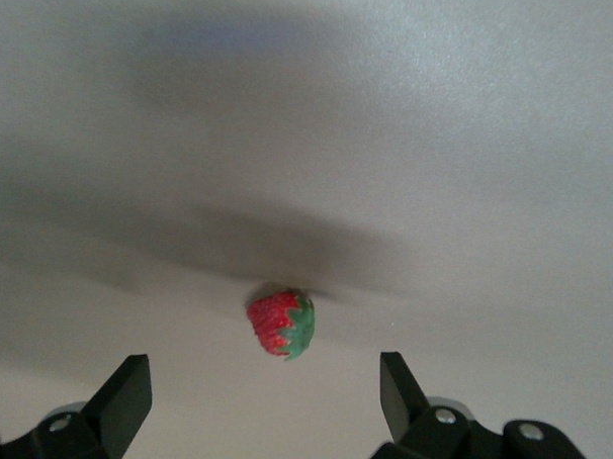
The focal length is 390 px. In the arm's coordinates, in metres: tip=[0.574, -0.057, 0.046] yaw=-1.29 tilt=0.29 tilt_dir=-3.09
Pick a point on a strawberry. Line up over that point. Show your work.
Strawberry: pixel (281, 317)
Going straight down, the gripper lands at: (271, 323)
Gap right in the picture ≈ 0.004 m
Gap up in the picture ≈ 0.003 m
Picture right, in the arm's axes = (cos(yaw), sin(yaw)) = (cos(-1.29), sin(-1.29)) = (0.277, -0.961)
Picture up, in the arm's axes = (-sin(yaw), cos(yaw)) = (0.961, 0.277)
Move = gap right · picture right + gap up · picture up = 0.004 · (0.277, -0.961) + 0.003 · (0.961, 0.277) = (0.004, -0.003) m
Target = tip + move = (0.574, -0.057) + (0.004, -0.003) = (0.578, -0.060) m
Distance to move = √(0.004² + (-0.003)²) = 0.005 m
Lined up before the move (within 0.02 m)? 0.005 < 0.02, so yes
